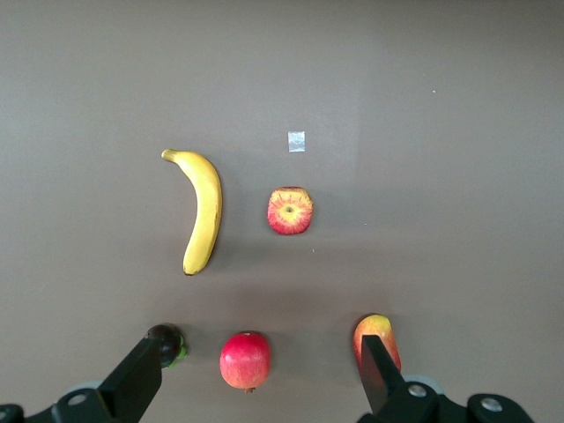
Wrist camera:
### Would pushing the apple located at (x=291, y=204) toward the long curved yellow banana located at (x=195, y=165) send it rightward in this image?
no

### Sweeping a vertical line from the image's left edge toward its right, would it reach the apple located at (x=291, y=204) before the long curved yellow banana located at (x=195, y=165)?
no

